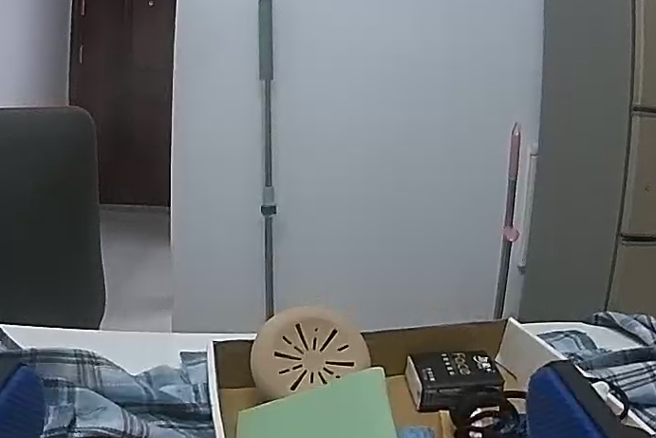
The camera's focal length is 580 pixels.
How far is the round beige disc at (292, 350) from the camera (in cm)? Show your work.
Physical size ≈ 7.8 cm
Endpoints: (250, 362), (358, 332)
Size in the image = sqrt((358 - 250)^2 + (362 - 332)^2) = 112 px
Depth = focal length * physical size / size in the image = 580 * 7.8 / 112 = 40.4 cm
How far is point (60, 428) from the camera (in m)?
0.275
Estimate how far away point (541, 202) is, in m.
1.429
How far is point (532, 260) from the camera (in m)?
1.473
